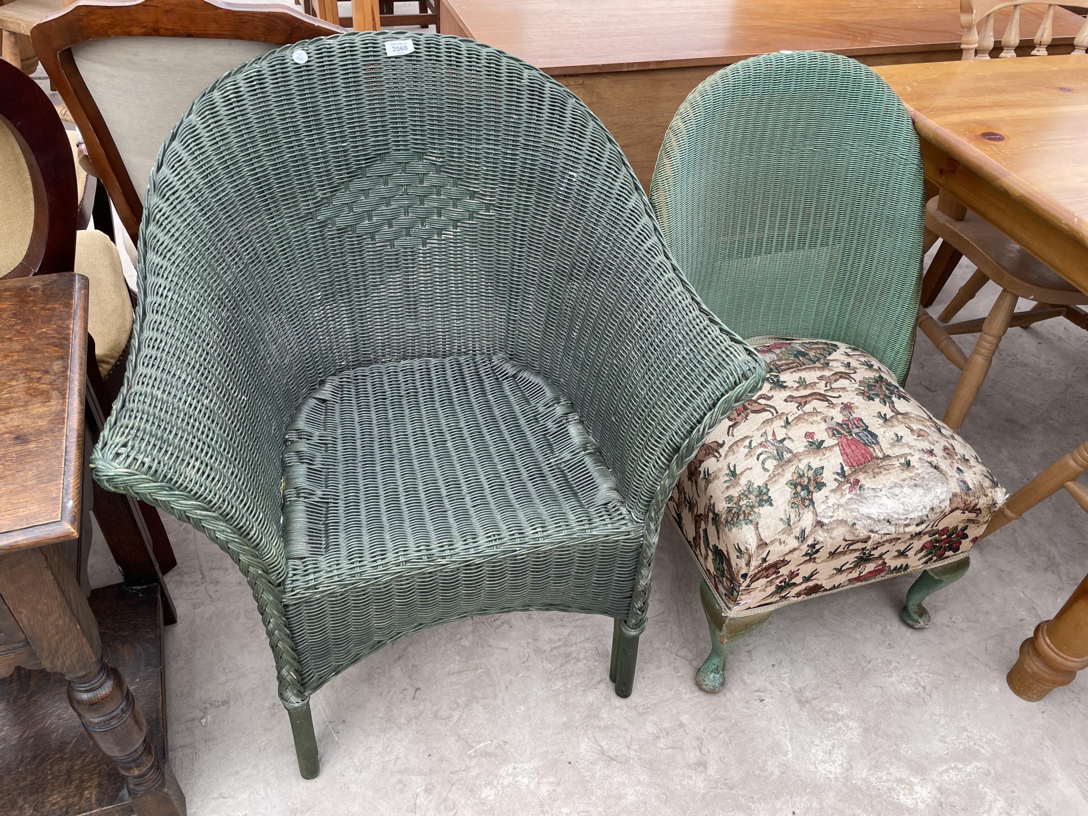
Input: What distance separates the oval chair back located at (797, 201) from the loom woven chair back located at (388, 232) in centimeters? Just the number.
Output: 62
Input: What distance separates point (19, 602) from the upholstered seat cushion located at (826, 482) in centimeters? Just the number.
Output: 99
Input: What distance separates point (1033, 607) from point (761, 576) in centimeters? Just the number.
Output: 62
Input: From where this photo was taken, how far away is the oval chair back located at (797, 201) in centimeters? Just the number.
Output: 154
